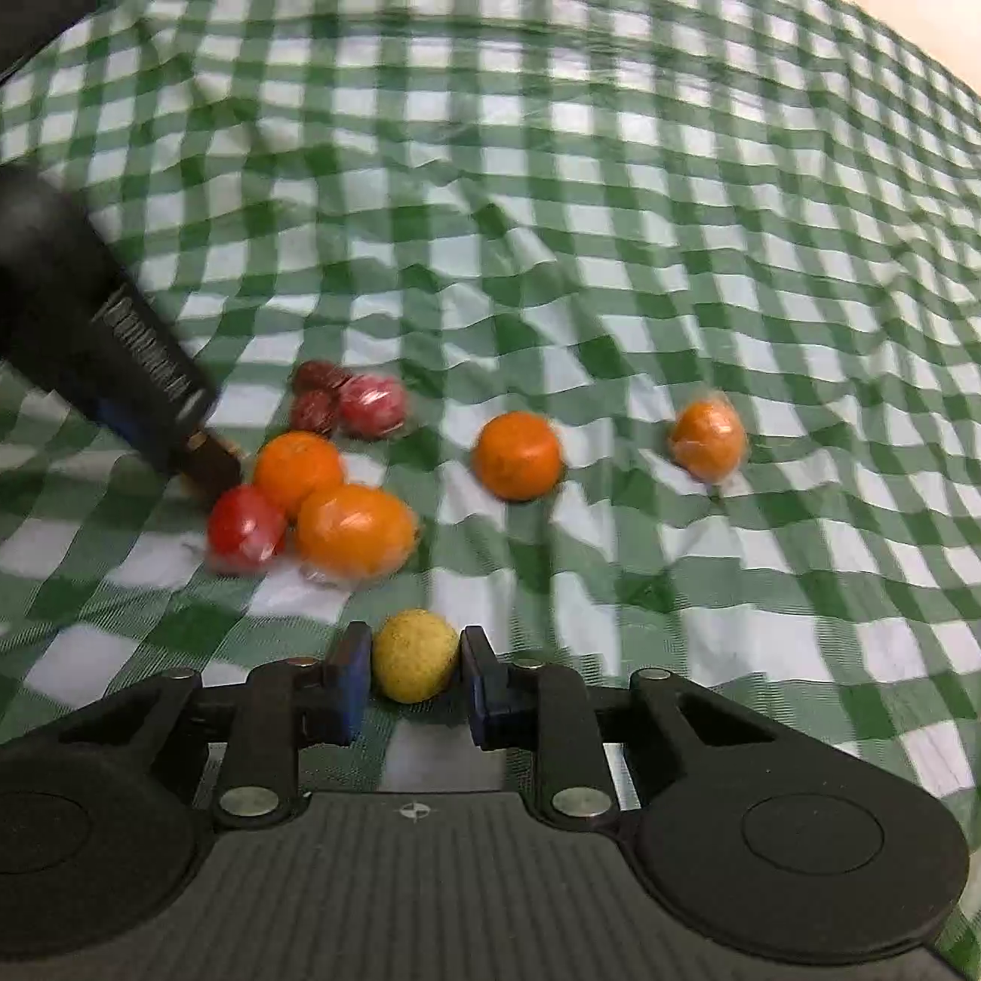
### Is the strip of image to the left of the red tomato at (247, 529) wider than the strip to its right?
A: yes B: no
B

### To bring the red tomato at (247, 529) into the middle of the view after focusing on the orange at (516, 454), should I tell the operator to pan left or right?
A: left B: right
A

